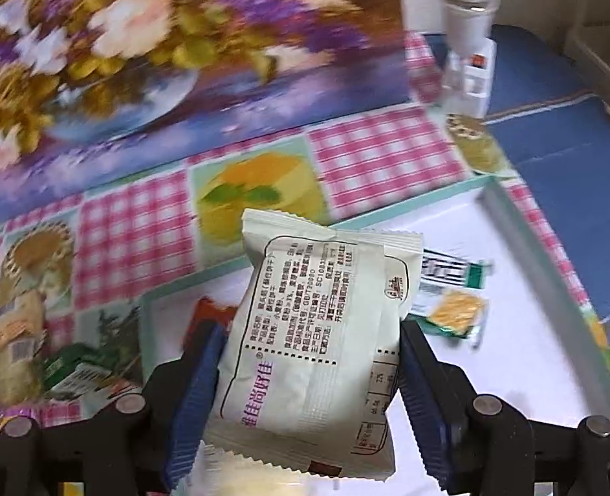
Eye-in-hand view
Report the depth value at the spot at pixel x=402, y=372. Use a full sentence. The spot at pixel x=402, y=372 has a depth from the camera of 11 cm.
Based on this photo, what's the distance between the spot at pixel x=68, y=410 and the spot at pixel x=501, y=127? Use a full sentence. The spot at pixel x=68, y=410 and the spot at pixel x=501, y=127 are 47 cm apart.
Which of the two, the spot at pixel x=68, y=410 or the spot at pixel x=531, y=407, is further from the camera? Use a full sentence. Measured from the camera, the farther of the spot at pixel x=68, y=410 and the spot at pixel x=531, y=407 is the spot at pixel x=68, y=410.
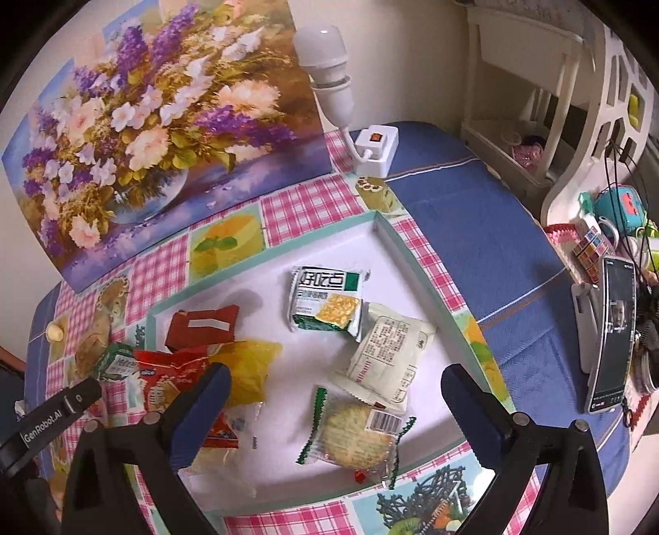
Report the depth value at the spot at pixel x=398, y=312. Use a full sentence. The spot at pixel x=398, y=312 has a depth from the camera of 23 cm.
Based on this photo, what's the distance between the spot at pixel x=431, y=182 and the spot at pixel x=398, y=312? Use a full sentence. The spot at pixel x=431, y=182 and the spot at pixel x=398, y=312 are 20 cm apart.
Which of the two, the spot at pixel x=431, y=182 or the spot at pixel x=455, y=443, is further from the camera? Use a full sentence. Measured from the camera, the farther of the spot at pixel x=431, y=182 and the spot at pixel x=455, y=443 is the spot at pixel x=431, y=182.
